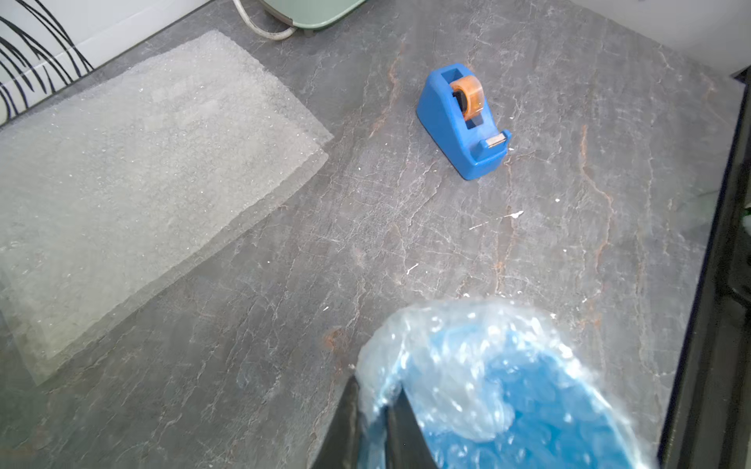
(1) real length of the blue plastic tape dispenser?
Solution: 124 mm.
(2) Report the depth value at the blue plastic tape dispenser.
Solution: 285 mm.
